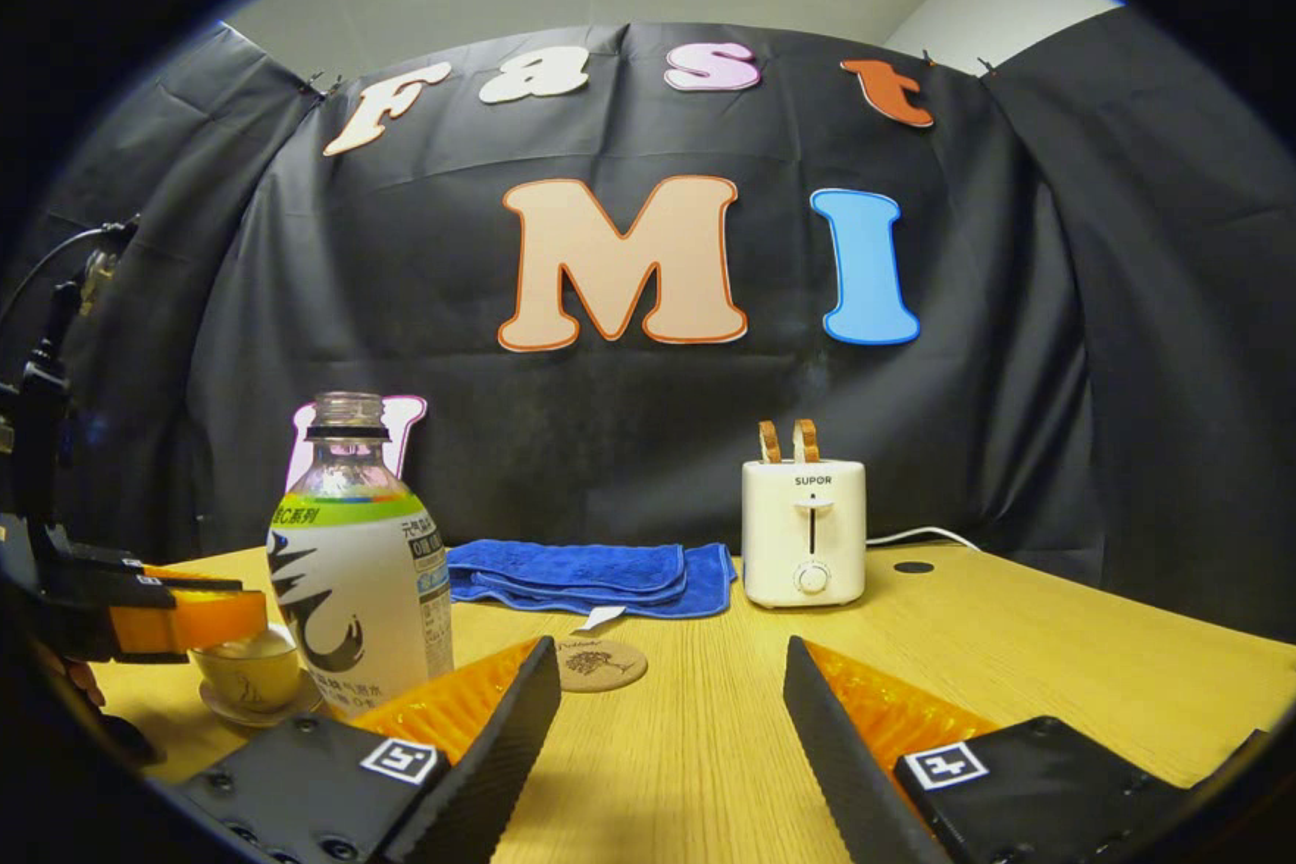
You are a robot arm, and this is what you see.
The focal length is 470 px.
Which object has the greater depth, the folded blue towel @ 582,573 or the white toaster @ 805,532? the folded blue towel
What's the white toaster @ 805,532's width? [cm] 12.6 centimeters
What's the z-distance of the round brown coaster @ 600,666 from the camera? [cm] 34.1 centimeters
